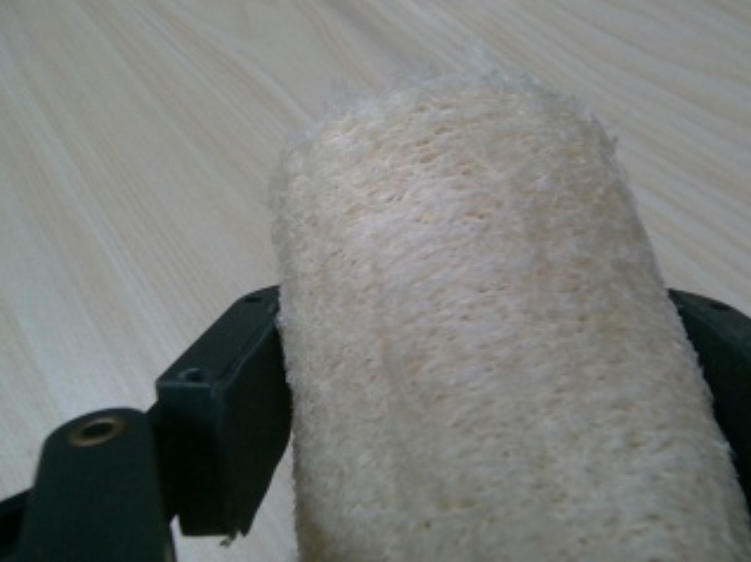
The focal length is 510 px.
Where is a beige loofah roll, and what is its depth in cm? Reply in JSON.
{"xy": [508, 438], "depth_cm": 5.6}
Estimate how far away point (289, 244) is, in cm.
7.8
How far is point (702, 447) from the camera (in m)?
0.063
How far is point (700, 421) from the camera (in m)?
0.066
